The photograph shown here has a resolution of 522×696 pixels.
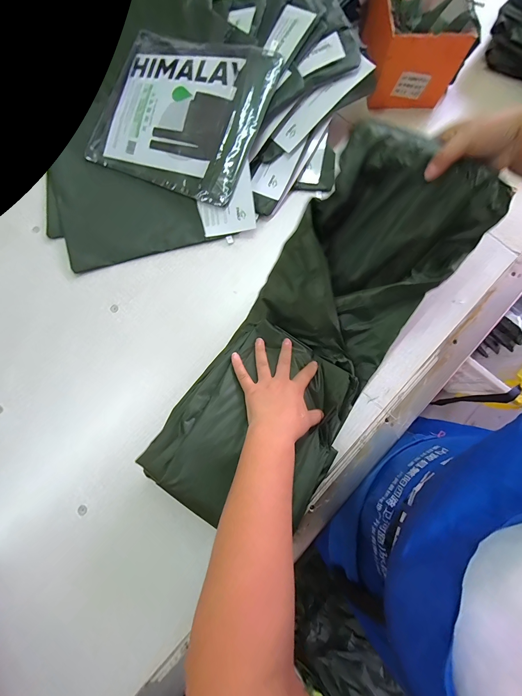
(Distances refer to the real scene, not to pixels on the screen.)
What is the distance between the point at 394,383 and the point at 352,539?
25.0cm

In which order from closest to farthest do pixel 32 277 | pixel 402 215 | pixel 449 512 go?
1. pixel 449 512
2. pixel 402 215
3. pixel 32 277

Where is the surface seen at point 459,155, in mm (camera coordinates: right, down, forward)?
(233, -226, 320)

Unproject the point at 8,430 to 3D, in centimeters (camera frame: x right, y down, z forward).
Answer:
(-41.9, 13.7, 45.3)

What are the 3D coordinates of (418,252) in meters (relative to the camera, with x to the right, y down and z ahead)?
(0.225, -0.136, 0.389)

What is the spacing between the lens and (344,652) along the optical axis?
790 millimetres

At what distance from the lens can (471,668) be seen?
0.441 feet

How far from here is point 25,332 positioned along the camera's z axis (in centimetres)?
48.4

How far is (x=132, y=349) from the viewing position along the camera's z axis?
18.92 inches

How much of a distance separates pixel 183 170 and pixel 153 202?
8.2 cm

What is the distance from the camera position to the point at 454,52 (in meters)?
0.50

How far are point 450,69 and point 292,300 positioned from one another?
0.57 metres

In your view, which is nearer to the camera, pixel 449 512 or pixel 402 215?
pixel 449 512

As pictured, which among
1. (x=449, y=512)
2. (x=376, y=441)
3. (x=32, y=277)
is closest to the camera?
(x=449, y=512)

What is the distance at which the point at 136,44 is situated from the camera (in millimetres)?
531

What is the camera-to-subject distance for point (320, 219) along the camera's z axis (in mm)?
395

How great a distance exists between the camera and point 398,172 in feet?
1.15

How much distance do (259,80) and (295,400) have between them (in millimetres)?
543

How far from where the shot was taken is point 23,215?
0.52 meters

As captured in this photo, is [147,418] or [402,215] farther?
[147,418]

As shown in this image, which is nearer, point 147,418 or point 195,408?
point 195,408

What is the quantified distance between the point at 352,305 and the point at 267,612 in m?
0.37

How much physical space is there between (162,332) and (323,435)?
0.33m
